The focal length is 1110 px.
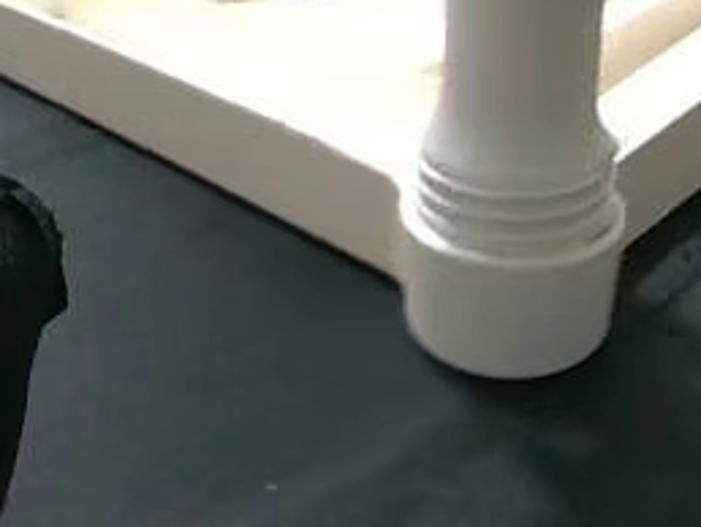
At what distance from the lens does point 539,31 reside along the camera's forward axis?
21.7 cm

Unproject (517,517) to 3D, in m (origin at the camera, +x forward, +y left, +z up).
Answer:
(0.227, -0.033, -0.050)

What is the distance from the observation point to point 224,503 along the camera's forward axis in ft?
0.771

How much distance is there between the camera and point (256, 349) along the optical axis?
10.92 inches

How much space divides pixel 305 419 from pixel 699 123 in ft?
0.444

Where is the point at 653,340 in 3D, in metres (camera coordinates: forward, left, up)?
(0.271, -0.073, -0.018)

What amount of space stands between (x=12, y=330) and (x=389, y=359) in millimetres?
188

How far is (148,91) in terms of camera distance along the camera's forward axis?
1.120 ft

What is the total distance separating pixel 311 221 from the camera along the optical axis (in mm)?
309

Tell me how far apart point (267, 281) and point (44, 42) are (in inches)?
5.51

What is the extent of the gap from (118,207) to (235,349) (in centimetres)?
8.3

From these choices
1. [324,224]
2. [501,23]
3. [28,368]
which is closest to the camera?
[28,368]

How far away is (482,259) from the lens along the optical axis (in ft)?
0.801

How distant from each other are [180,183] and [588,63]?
161mm

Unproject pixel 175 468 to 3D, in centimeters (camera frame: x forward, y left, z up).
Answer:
(24.4, 3.9, -4.4)

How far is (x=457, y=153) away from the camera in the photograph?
0.237 m

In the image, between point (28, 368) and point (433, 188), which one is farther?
point (433, 188)

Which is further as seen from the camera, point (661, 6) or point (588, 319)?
point (661, 6)

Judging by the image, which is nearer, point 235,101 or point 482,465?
point 482,465

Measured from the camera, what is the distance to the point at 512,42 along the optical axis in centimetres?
21.9

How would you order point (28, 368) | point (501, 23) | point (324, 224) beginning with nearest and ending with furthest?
point (28, 368) < point (501, 23) < point (324, 224)

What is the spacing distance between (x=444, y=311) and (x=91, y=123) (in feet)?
0.604

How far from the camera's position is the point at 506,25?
217mm
